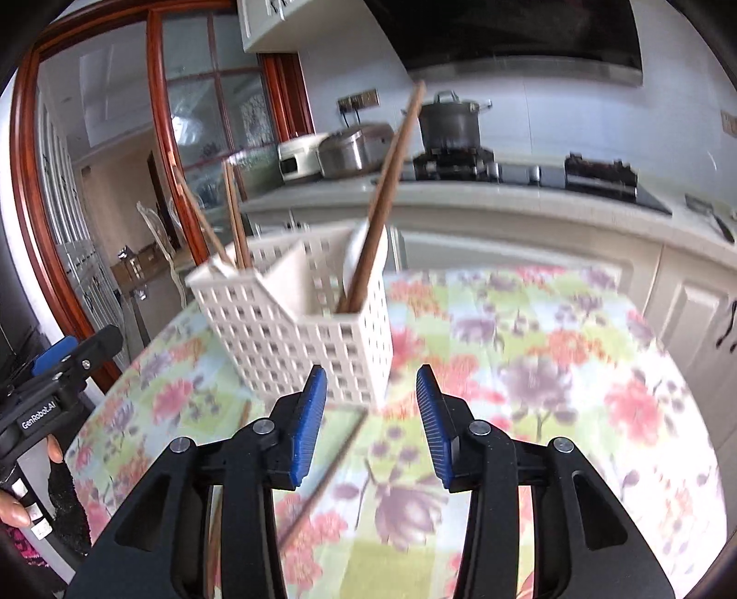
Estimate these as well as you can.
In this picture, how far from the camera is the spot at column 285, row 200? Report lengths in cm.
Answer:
The camera is 96 centimeters from the spot at column 285, row 200.
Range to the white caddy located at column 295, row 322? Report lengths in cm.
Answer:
The white caddy located at column 295, row 322 sits about 20 centimeters away.
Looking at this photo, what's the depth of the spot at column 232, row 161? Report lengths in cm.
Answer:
It's roughly 124 centimeters from the lens.
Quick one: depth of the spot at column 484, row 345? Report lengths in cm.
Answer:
29 centimeters.
